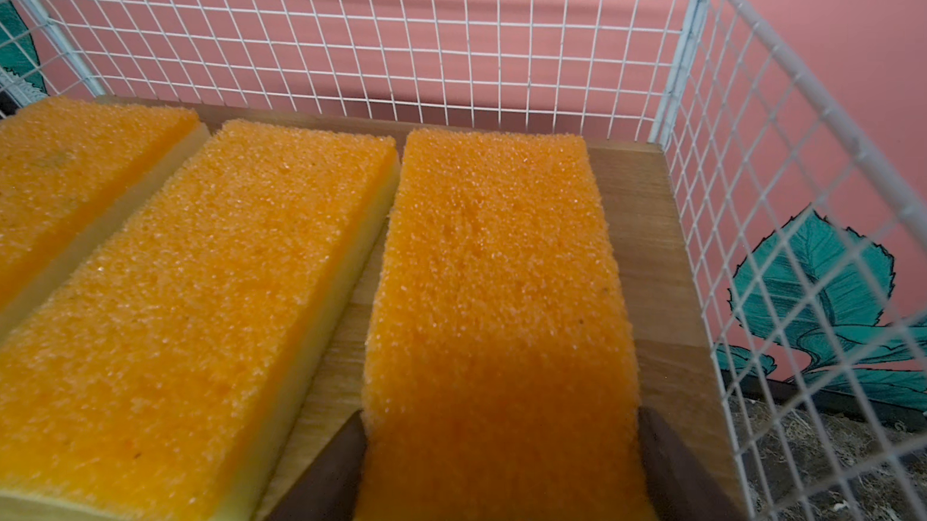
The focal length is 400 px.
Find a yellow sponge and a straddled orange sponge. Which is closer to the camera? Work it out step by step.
Yellow sponge: at (36, 191), depth ≈ 13.2 cm
Straddled orange sponge: at (503, 394), depth ≈ 8.4 cm
Comparison: 8.4 < 13.2
Answer: straddled orange sponge
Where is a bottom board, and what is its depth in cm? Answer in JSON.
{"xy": [642, 181], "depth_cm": 16.8}
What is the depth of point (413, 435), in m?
0.078
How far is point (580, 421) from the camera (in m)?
0.082
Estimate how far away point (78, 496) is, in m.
0.079
